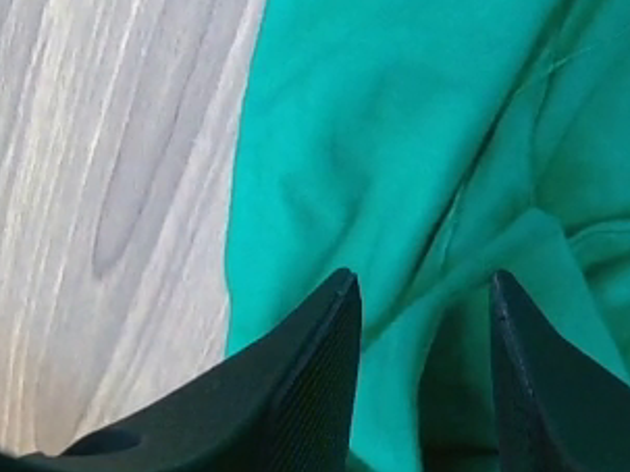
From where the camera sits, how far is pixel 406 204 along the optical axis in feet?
0.618

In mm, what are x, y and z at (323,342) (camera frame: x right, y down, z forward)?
(1, 14, 108)

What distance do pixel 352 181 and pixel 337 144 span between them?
1.0 cm

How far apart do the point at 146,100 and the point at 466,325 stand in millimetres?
111

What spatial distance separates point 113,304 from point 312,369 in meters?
0.187

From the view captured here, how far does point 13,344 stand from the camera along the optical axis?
306 millimetres

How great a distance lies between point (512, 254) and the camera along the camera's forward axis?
185 millimetres

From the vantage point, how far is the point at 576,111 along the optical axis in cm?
17.5

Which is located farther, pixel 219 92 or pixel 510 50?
pixel 219 92

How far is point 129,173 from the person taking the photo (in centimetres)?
25.0

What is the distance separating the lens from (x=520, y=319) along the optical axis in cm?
11.2

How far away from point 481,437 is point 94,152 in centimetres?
13.9

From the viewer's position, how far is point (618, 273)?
185 mm

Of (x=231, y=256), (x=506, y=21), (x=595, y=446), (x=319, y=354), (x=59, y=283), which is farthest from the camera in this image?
(x=59, y=283)

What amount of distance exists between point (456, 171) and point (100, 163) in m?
0.121

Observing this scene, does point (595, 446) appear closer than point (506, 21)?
Yes

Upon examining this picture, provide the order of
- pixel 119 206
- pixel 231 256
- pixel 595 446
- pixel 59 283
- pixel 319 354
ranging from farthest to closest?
pixel 59 283, pixel 119 206, pixel 231 256, pixel 319 354, pixel 595 446

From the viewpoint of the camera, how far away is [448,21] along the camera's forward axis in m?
0.164

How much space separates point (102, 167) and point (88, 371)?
78 millimetres

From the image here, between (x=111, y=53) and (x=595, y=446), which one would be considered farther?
(x=111, y=53)

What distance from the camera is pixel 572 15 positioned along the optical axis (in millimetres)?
160

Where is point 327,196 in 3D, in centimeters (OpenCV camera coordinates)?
(0.3, -1.0, 19.6)

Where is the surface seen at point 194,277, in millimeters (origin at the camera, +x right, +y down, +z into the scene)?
(-35, 12, 255)
